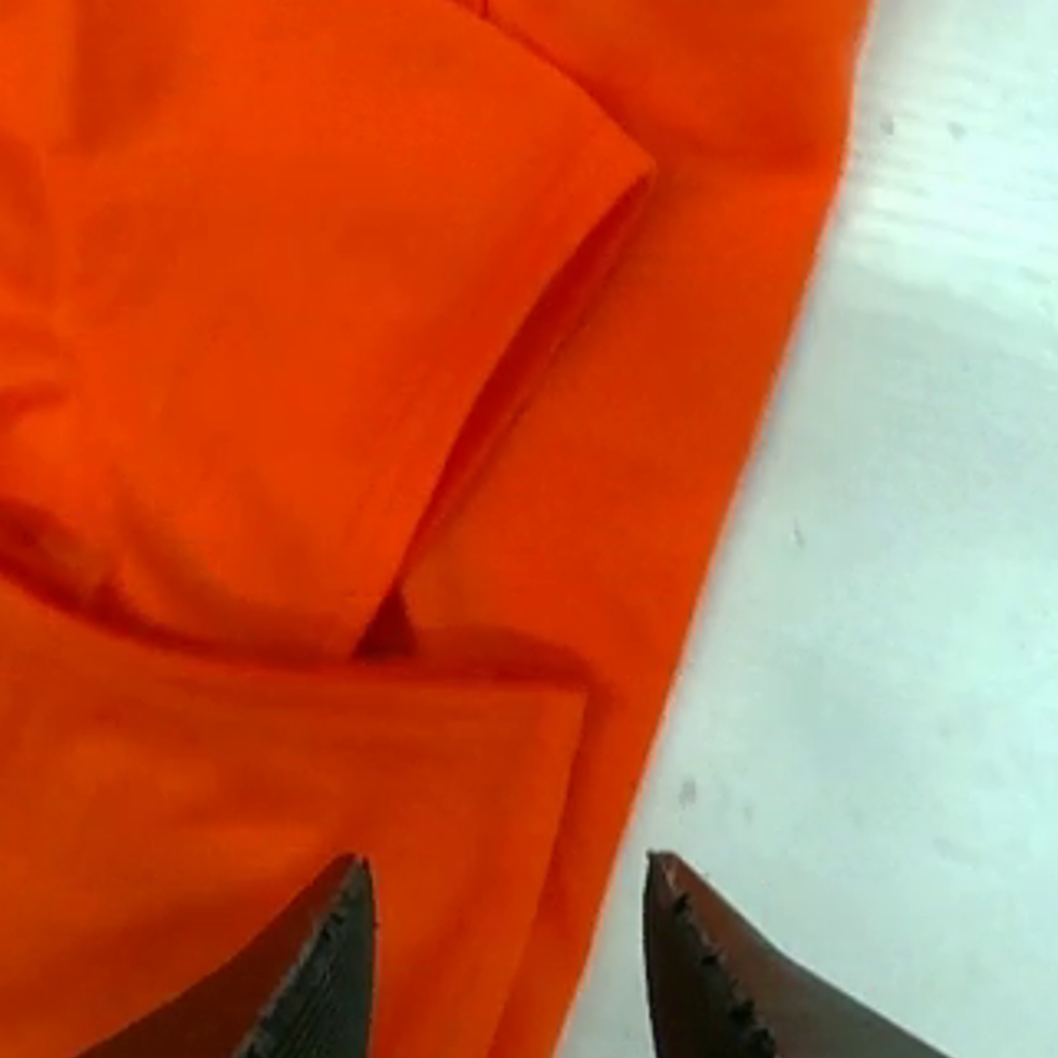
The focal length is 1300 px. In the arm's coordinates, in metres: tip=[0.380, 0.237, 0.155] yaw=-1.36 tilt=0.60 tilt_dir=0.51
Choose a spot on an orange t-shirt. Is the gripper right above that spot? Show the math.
Orange t-shirt: pixel (288, 278)
Where the gripper would land: (650, 584)
Offset right in the image ≈ -0.076 m
Offset up in the image ≈ 0.064 m
Image right, in the arm's axes = (cos(yaw), sin(yaw)) = (cos(-1.36), sin(-1.36)) = (0.209, -0.978)
Image up, in the arm's axes = (-sin(yaw), cos(yaw)) = (0.978, 0.209)
Move = offset right × image right + offset up × image up = -0.076 × (0.209, -0.978) + 0.064 × (0.978, 0.209) = (0.047, 0.088) m
Goal = tip + move = (0.380, 0.237) + (0.047, 0.088) = (0.427, 0.325) m
Length of the move = √(0.047² + 0.088²) = 0.100 m
Lined up (within 0.02 m)? 0.100 ≥ 0.02, so no
